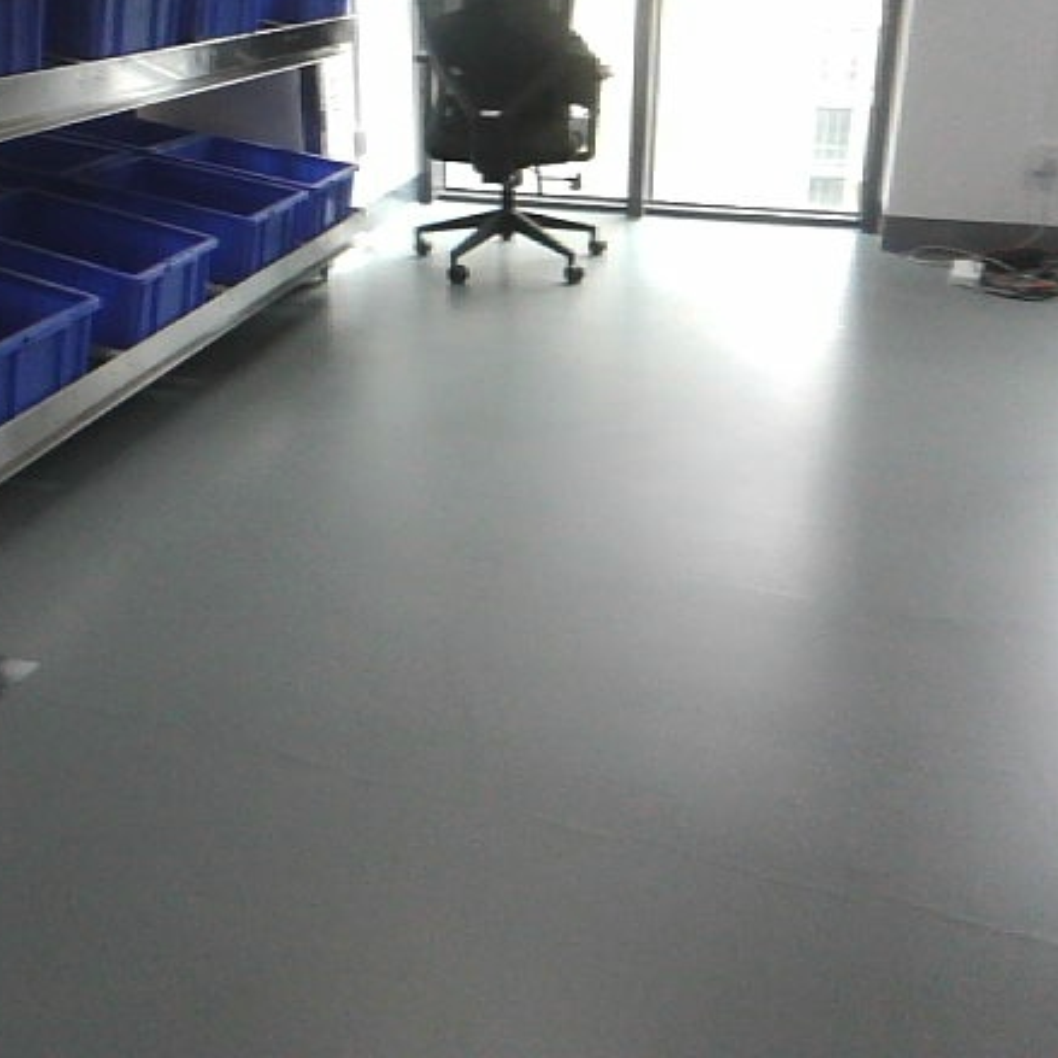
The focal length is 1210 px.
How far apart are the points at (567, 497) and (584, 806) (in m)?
0.94
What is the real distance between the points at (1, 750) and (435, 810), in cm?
58.6
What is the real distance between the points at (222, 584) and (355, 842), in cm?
67.2
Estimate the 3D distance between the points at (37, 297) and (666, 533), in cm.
126.2
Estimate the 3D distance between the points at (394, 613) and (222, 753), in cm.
39.9
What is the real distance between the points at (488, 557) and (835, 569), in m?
0.58
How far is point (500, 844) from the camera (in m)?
1.41
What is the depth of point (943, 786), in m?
1.51
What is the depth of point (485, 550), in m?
2.06
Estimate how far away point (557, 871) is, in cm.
136.1
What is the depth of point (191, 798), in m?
1.48
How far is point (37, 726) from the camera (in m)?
1.64
